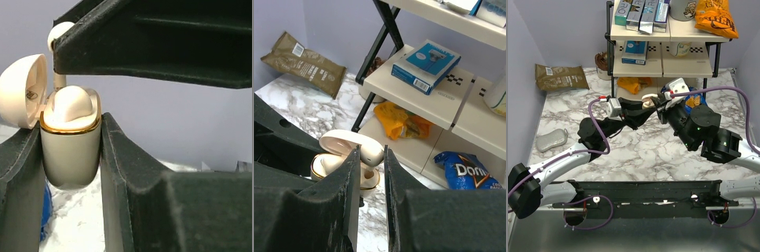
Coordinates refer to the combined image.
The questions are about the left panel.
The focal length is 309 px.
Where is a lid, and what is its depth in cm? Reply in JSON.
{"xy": [22, 92], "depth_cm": 10.3}
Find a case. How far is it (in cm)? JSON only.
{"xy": [69, 164], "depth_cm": 10.6}
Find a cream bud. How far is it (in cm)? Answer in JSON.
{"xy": [61, 33], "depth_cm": 12.8}
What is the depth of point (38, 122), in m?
0.124
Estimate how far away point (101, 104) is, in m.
0.810
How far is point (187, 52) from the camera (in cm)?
12.6
